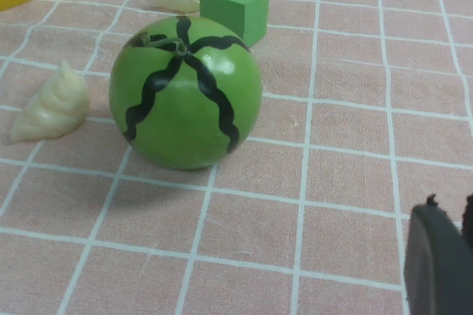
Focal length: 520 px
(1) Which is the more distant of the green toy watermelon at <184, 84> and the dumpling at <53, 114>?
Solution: The dumpling
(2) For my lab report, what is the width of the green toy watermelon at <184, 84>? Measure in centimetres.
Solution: 7.1 centimetres
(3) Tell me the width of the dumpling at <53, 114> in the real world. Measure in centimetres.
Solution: 2.8 centimetres
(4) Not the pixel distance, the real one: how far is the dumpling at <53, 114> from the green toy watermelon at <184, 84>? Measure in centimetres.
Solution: 9.7 centimetres
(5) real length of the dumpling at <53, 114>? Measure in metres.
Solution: 0.044 metres
